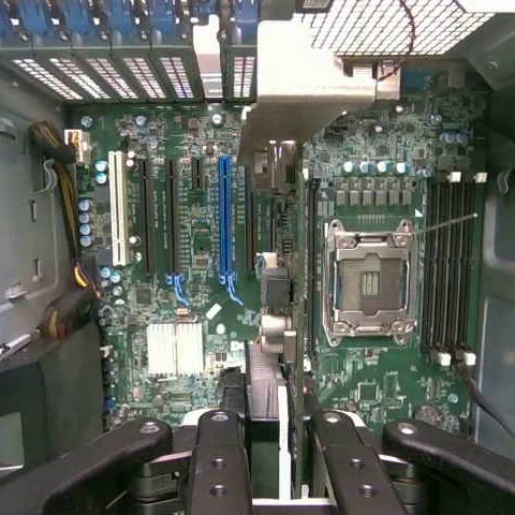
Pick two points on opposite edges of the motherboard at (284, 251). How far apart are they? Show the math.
Real size: about 31.6 cm
Edges: (84, 251), (479, 251)
Size in the image = 479 - 84 = 395 px
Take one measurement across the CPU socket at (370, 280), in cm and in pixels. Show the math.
Real size: about 8.4 cm
Edges: (370, 232), (370, 336)
Size in the image = 336 - 232 = 104 px
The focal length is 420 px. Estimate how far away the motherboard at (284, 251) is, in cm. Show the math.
Depth = focal length * real size / size in the image = 420 * 31.6 / 395 = 33.6 cm
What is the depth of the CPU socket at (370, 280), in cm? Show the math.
Depth = focal length * real size / size in the image = 420 * 8.4 / 104 = 33.9 cm
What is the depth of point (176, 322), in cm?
33.8
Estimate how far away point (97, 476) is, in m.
0.084
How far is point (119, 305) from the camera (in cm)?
33.8
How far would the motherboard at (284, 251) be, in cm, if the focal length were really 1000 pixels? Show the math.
Depth = focal length * real size / size in the image = 1000 * 31.6 / 395 = 80.0 cm
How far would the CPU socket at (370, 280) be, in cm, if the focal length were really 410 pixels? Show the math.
Depth = focal length * real size / size in the image = 410 * 8.4 / 104 = 33.1 cm
